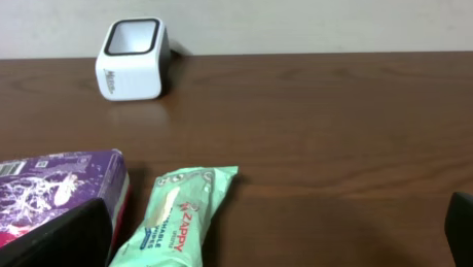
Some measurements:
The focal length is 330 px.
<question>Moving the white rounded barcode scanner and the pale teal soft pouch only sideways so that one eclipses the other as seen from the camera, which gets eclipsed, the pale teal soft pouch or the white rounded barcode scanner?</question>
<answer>the white rounded barcode scanner</answer>
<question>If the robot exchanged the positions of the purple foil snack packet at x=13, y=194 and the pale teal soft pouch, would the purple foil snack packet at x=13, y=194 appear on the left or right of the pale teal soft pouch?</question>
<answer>right</answer>
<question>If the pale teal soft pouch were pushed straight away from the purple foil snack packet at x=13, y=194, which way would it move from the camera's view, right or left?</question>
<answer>right</answer>
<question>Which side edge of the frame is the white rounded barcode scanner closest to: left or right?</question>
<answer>left</answer>
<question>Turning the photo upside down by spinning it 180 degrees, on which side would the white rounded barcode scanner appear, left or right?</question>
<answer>right</answer>
